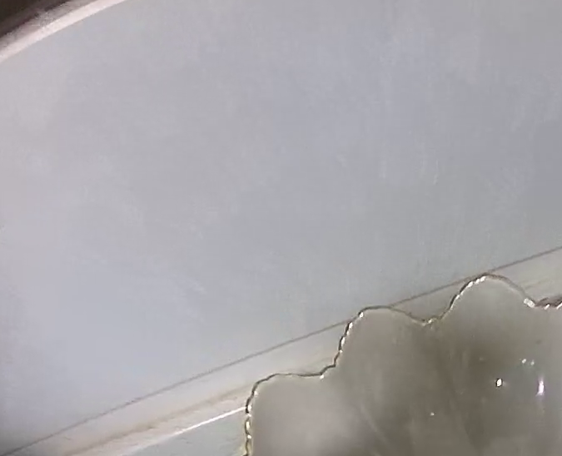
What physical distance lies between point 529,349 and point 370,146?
127mm

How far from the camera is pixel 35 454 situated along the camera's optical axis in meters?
0.262

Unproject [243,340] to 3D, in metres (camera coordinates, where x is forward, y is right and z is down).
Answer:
(0.256, -0.020, 0.056)

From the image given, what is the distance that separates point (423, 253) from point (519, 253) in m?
0.060

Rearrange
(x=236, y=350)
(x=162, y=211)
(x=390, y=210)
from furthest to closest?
1. (x=236, y=350)
2. (x=390, y=210)
3. (x=162, y=211)

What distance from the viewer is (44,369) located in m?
0.239

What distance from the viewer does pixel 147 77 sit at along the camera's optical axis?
0.611 ft

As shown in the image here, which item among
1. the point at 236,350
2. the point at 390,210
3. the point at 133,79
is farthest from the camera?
the point at 236,350

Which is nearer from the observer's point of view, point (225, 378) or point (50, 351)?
point (50, 351)

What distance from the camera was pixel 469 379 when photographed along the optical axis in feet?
0.762

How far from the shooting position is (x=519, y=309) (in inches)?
9.12

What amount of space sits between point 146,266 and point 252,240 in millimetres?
49

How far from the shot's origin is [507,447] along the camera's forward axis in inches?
8.51

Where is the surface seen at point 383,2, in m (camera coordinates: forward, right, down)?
(0.185, 0.034, -0.090)

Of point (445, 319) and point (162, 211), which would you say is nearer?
point (162, 211)

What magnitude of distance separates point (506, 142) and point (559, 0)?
7.5cm

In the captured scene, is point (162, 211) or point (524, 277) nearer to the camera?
point (162, 211)

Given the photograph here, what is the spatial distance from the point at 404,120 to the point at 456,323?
10.4 cm

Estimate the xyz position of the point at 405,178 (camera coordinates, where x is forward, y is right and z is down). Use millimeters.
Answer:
(227, 55, -23)

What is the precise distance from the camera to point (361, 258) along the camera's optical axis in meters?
0.245

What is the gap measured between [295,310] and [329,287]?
21mm

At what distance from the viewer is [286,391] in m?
0.225

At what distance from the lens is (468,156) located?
0.226m
